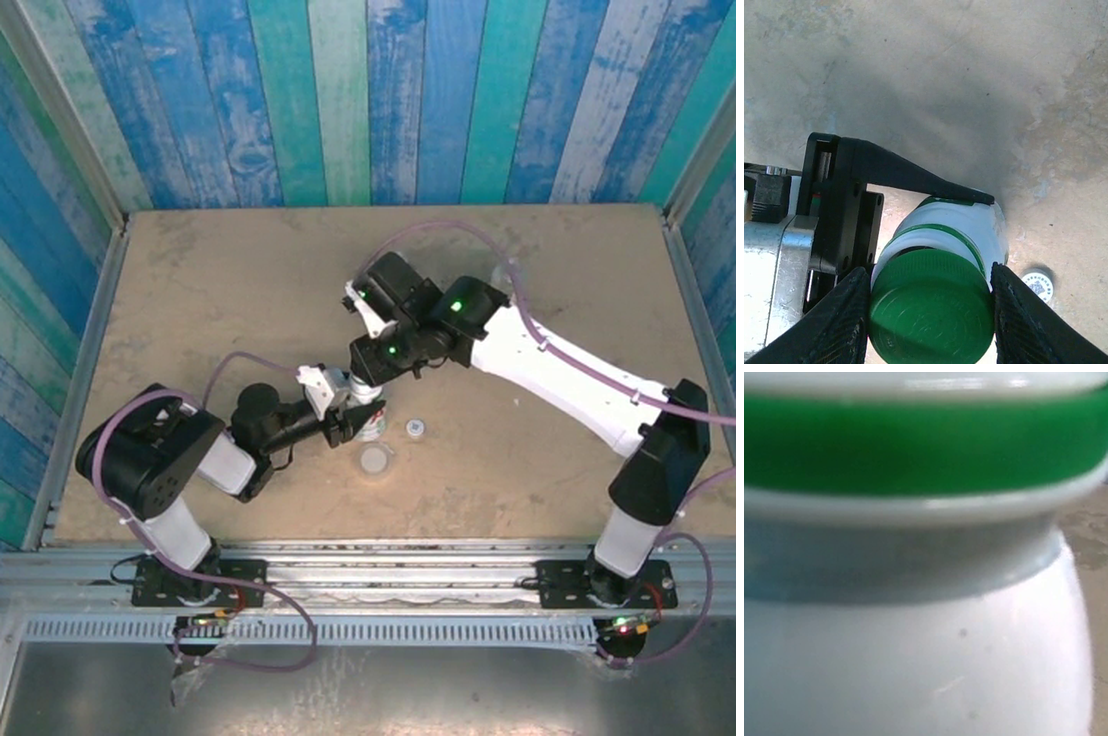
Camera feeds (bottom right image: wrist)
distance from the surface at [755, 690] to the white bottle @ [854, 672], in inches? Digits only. 0.4
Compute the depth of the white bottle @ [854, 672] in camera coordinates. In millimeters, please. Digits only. 57
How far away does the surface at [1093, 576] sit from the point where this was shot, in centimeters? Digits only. 43.3
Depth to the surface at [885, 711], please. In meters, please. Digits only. 0.056
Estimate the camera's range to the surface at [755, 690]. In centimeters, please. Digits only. 5.5
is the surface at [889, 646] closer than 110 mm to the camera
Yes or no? yes
